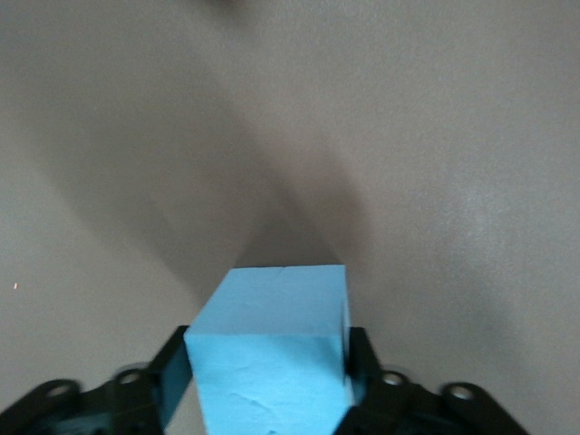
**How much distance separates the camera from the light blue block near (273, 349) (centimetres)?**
Maybe 12.4 centimetres.

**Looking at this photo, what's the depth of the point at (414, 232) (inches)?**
Roughly 6.6 inches.

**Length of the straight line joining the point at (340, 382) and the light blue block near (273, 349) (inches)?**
roughly 1.1 inches

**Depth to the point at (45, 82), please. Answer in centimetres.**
Close to 17.1 centimetres.

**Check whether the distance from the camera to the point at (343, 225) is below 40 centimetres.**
yes

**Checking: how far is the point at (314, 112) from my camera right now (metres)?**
Approximately 0.157 metres.

